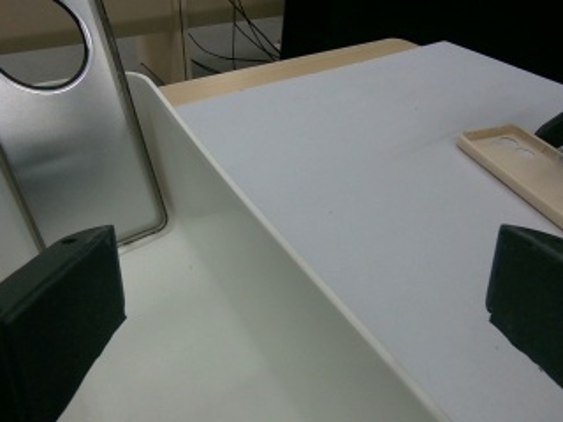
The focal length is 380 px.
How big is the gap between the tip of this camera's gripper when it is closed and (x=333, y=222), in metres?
0.177

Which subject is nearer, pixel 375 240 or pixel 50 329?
pixel 50 329

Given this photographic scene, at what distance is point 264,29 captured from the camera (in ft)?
6.437

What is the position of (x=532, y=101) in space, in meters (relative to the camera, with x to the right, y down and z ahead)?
(0.315, -0.138, 0.482)

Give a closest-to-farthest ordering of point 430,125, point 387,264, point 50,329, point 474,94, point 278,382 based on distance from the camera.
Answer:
point 50,329 → point 278,382 → point 387,264 → point 430,125 → point 474,94

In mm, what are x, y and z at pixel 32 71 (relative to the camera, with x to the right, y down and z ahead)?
(-1321, -742, 1971)

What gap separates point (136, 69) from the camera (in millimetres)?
2020

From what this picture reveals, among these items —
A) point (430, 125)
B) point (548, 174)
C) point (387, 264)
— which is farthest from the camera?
point (430, 125)

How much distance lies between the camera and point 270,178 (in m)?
0.322

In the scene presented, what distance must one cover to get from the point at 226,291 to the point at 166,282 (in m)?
0.042

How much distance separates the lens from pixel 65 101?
0.218 meters

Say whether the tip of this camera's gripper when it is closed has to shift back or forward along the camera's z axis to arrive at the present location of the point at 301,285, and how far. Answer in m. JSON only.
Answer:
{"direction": "forward", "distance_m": 0.026}

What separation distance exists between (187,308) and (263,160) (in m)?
0.162

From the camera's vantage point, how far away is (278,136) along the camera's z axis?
375 millimetres

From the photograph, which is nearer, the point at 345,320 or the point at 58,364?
the point at 58,364

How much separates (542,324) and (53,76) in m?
2.360

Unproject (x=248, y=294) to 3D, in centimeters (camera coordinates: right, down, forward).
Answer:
(-1.6, 4.2, 18.9)

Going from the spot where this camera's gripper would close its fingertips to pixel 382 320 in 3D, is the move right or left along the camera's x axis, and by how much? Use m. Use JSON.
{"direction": "right", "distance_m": 0.052}

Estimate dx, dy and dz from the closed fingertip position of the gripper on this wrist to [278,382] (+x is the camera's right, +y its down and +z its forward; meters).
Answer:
(-0.009, 0.079, 0.077)

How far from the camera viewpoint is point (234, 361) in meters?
0.198

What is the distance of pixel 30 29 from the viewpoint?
4.291 feet

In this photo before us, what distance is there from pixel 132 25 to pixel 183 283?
1.579 m

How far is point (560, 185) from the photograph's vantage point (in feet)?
1.131

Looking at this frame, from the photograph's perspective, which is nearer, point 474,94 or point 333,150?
point 333,150

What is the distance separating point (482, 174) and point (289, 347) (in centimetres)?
27.4

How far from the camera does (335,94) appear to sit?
45.7 centimetres

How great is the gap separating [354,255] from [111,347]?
160mm
